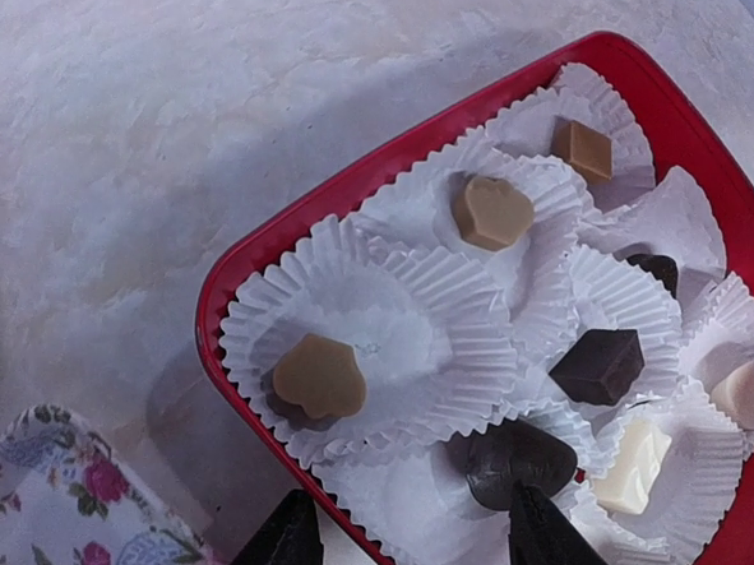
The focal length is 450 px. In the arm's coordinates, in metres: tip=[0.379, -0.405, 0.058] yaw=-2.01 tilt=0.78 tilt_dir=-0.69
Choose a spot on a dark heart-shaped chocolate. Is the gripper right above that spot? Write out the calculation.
Dark heart-shaped chocolate: at (514, 450)
Spot straight below the gripper: (384, 484)
Offset right in the image ~ 0.038 m
Offset up in the image ~ 0.009 m
Image right, in the arm's axes = (cos(yaw), sin(yaw)) = (cos(-2.01), sin(-2.01)) = (-0.425, -0.905)
Image up, in the arm's axes = (-sin(yaw), cos(yaw)) = (0.905, -0.425)
Move = offset right * image right + offset up * image up = 0.038 * (-0.425, -0.905) + 0.009 * (0.905, -0.425) = (-0.008, -0.038) m
Goal = tip + move = (0.379, -0.405) + (-0.008, -0.038) = (0.371, -0.443) m
Distance to move = sqrt((-0.008)**2 + (-0.038)**2) = 0.039 m
Lined up (within 0.02 m)? 0.039 >= 0.02, so no
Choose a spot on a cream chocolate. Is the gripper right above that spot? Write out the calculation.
Cream chocolate: at (491, 211)
Spot straight below the gripper: (384, 484)
Offset right in the image ~ 0.036 m
Offset up in the image ~ 0.089 m
Image right, in the arm's axes = (cos(yaw), sin(yaw)) = (cos(-2.01), sin(-2.01)) = (-0.425, -0.905)
Image up, in the arm's axes = (-sin(yaw), cos(yaw)) = (0.905, -0.425)
Move = offset right * image right + offset up * image up = 0.036 * (-0.425, -0.905) + 0.089 * (0.905, -0.425) = (0.065, -0.070) m
Goal = tip + move = (0.379, -0.405) + (0.065, -0.070) = (0.444, -0.475) m
Distance to move = sqrt(0.065**2 + (-0.070)**2) = 0.096 m
Lined up (within 0.02 m)? 0.096 >= 0.02, so no
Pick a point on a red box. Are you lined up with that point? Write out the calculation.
Red box: at (681, 138)
Spot straight below the gripper: (384, 484)
Offset right in the image ~ 0.131 m
Offset up in the image ~ 0.132 m
Image right, in the arm's axes = (cos(yaw), sin(yaw)) = (cos(-2.01), sin(-2.01)) = (-0.425, -0.905)
Image up, in the arm's axes = (-sin(yaw), cos(yaw)) = (0.905, -0.425)
Move = offset right * image right + offset up * image up = 0.131 * (-0.425, -0.905) + 0.132 * (0.905, -0.425) = (0.064, -0.175) m
Goal = tip + move = (0.379, -0.405) + (0.064, -0.175) = (0.443, -0.580) m
Distance to move = sqrt(0.064**2 + (-0.175)**2) = 0.186 m
Lined up (within 0.02 m)? 0.186 >= 0.02, so no
